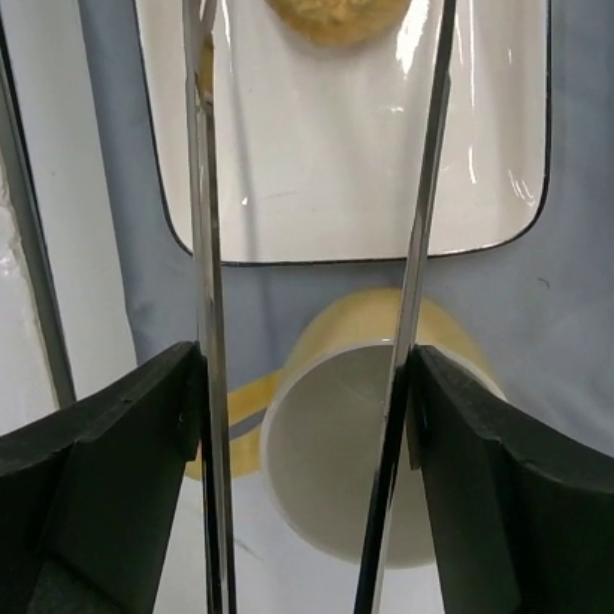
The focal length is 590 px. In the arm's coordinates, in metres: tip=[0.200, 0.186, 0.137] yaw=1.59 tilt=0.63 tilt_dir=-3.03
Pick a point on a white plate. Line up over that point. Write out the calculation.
White plate: pixel (321, 127)
Where the gripper would land: (332, 264)
Gap right in the picture ≈ -0.004 m
Gap up in the picture ≈ 0.057 m
Picture right, in the arm's axes = (cos(yaw), sin(yaw)) = (cos(1.59), sin(1.59)) = (-0.019, 1.000)
Picture up, in the arm's axes = (-sin(yaw), cos(yaw)) = (-1.000, -0.019)
Move = gap right · picture right + gap up · picture up = -0.004 · (-0.019, 1.000) + 0.057 · (-1.000, -0.019) = (-0.057, -0.005) m
Target = tip + move = (0.200, 0.186) + (-0.057, -0.005) = (0.143, 0.181) m
Distance to move = √((-0.057)² + (-0.005)²) = 0.057 m
Already lined up (within 0.02 m)? 0.057 ≥ 0.02, so no
